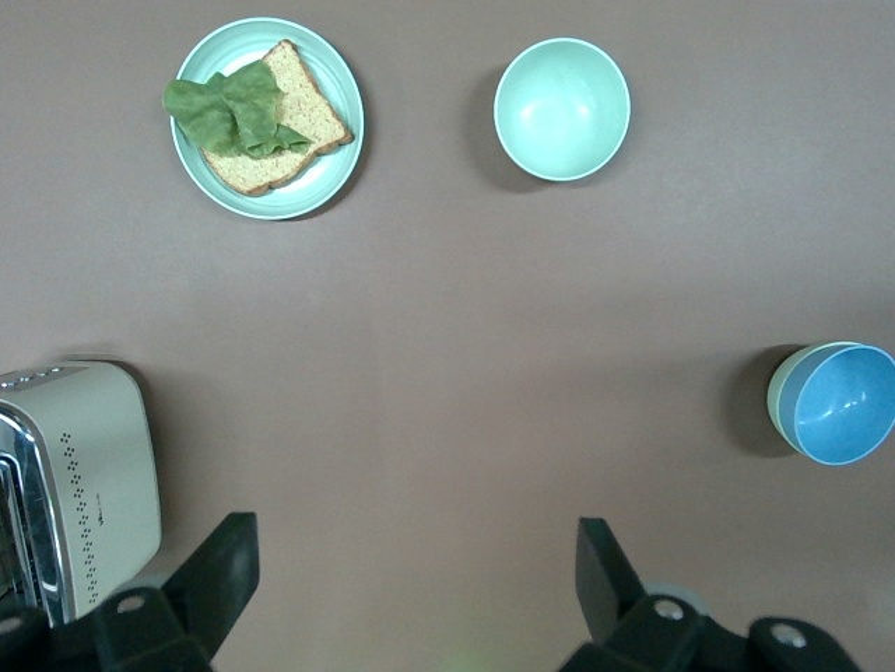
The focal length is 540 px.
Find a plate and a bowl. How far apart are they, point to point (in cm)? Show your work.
Plate: pixel (238, 42), depth ≈ 55.4 cm
Bowl: pixel (561, 98), depth ≈ 56.6 cm
Difference in the image plane ≈ 33.9 cm
Depth difference = 56.6 - 55.4 = 1.2 cm
Distance = sqrt(difference in the image plane^2 + depth difference^2) = sqrt(33.9^2 + 1.2^2) = 33.9 cm
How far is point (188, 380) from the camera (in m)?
0.62
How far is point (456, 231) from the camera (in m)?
0.60
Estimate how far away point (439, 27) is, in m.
0.57
